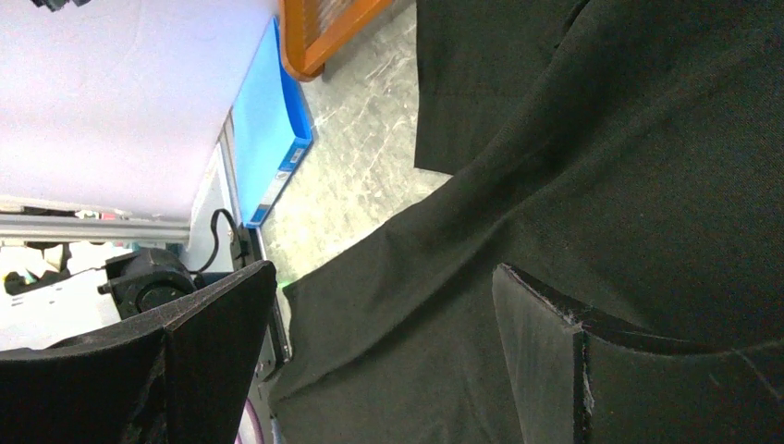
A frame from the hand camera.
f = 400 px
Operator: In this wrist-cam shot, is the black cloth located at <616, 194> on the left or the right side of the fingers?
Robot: Right.
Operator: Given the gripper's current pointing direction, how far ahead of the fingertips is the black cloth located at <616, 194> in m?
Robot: Roughly 0.041m.
